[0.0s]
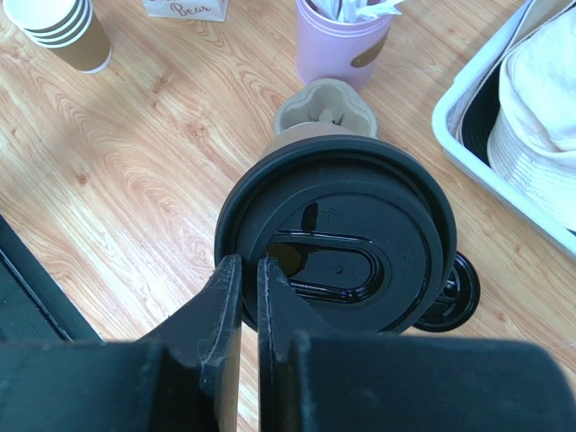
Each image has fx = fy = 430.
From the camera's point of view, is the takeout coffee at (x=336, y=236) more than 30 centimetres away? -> No
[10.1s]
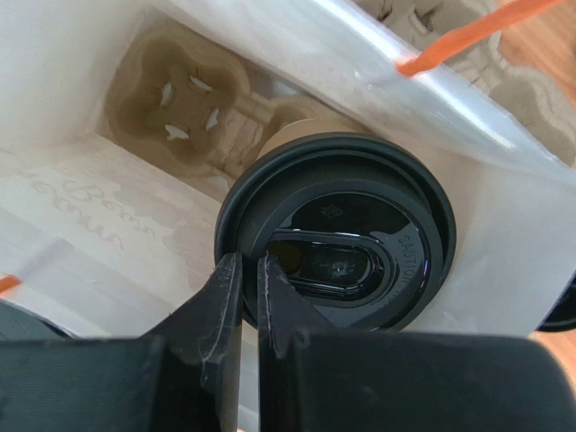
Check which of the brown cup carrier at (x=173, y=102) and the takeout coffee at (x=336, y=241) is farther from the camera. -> brown cup carrier
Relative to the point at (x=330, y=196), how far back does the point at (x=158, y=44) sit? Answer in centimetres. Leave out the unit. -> 20.1
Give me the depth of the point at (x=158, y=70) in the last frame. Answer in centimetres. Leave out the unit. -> 35.1
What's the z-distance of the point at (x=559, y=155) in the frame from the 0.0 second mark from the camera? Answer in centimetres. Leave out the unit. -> 40.2
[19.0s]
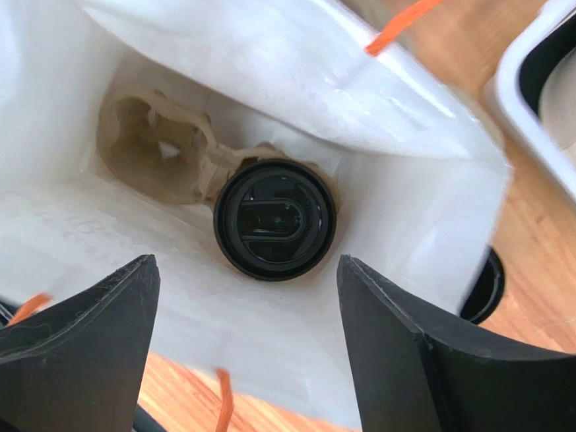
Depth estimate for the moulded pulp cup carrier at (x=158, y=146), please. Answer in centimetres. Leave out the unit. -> 38.9
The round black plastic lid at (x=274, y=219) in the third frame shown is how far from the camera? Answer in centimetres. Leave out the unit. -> 30.1
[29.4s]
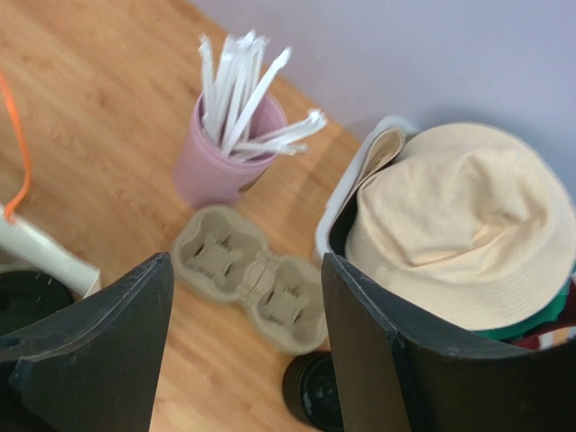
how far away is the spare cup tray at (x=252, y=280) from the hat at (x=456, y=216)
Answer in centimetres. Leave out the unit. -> 23.7
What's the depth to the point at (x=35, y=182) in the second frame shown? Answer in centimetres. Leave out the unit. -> 22.4
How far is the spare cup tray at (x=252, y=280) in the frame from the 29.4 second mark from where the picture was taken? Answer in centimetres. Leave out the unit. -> 50.3
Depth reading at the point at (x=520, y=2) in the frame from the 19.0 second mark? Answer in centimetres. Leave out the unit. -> 41.6
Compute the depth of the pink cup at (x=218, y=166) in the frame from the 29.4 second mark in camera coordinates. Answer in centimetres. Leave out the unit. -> 45.9
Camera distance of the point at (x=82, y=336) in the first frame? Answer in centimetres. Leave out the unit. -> 52.4
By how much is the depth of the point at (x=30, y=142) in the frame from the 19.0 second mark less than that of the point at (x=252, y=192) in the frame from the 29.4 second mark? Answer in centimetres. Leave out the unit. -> 35.9
